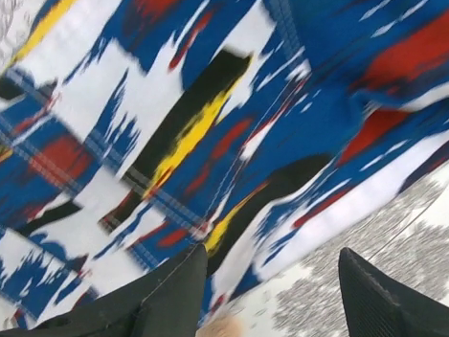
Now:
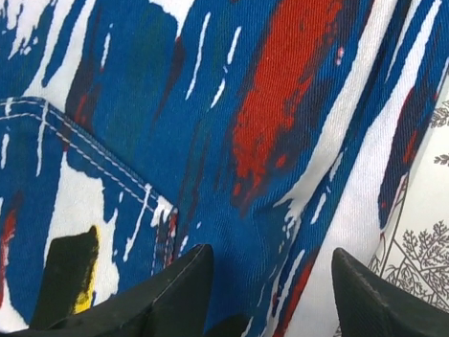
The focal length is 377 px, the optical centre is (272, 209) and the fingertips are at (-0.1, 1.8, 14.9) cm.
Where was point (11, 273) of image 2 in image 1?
[190, 53]
